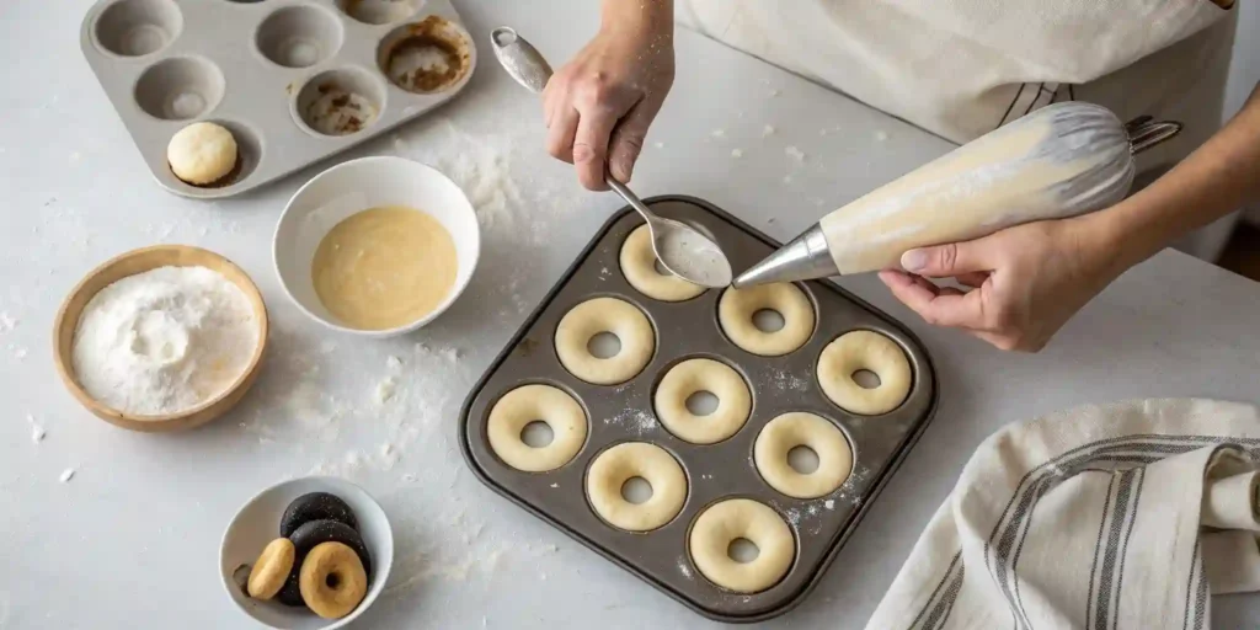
At full length, the piping bag measures close to 12 inches.
The real width of the raw donut dough ring near [749, 529] is roughly 3 inches.
The true width of the wooden bowl near [132, 270] is 6 inches.
Going straight from the piping bag near [975, 193] to the small white bowl near [363, 197] covers 18 inches.
